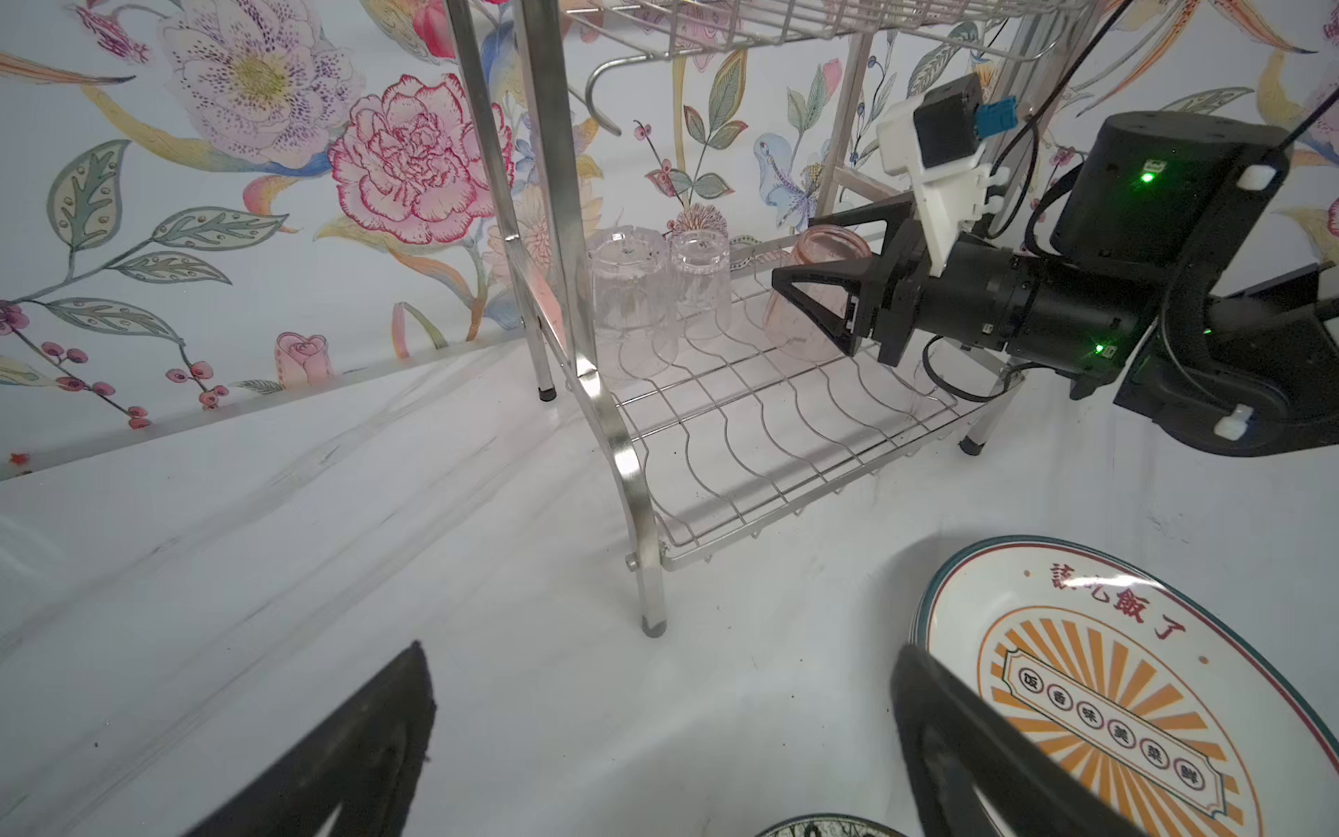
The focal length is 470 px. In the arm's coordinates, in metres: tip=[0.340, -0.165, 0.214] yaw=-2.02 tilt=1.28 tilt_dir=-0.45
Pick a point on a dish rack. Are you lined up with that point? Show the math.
Dish rack: pixel (750, 431)
Where the gripper would land if lowered straight down: below the image
Error right in the image ~ 0.085 m
Error up in the image ~ 0.259 m
Image right, in the arm's axes = (cos(yaw), sin(yaw)) = (cos(-2.02), sin(-2.02)) = (-0.434, -0.901)
Image up, in the arm's axes = (-sin(yaw), cos(yaw)) = (0.901, -0.434)
Move = error right * image right + error up * image up = 0.085 * (-0.434, -0.901) + 0.259 * (0.901, -0.434) = (0.196, -0.189) m
Goal = tip + move = (0.340, -0.165) + (0.196, -0.189) = (0.536, -0.354) m
Distance to move = sqrt(0.196**2 + (-0.189)**2) = 0.272 m
Lined up (within 0.02 m)? 0.272 >= 0.02, so no
